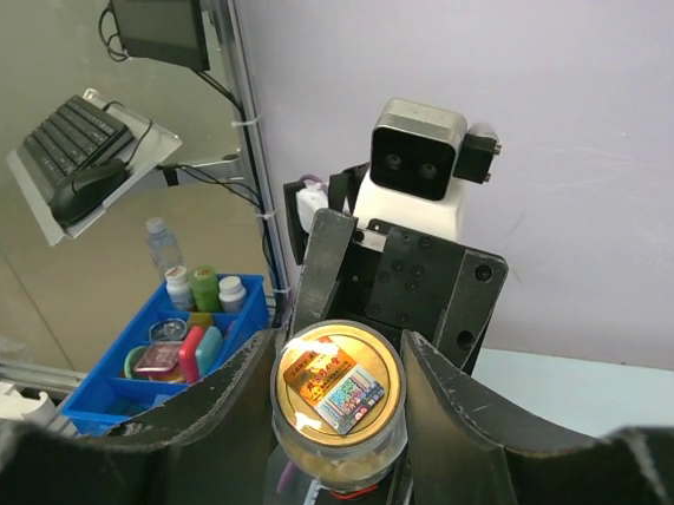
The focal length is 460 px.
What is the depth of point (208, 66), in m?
0.52
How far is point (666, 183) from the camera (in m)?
0.60
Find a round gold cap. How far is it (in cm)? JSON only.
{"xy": [383, 360], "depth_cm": 13.1}
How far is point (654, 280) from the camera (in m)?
0.68
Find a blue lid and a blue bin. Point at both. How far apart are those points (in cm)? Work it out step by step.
Blue lid: pixel (210, 345), depth ~ 68.1 cm
Blue bin: pixel (108, 398), depth ~ 70.0 cm
Offset in the image plane ~ 18.4 cm
Depth offset = 70.0 - 68.1 = 1.9 cm
Straight-line distance = sqrt(offset in the image plane**2 + depth offset**2) = sqrt(18.4**2 + 1.9**2) = 18.5 cm
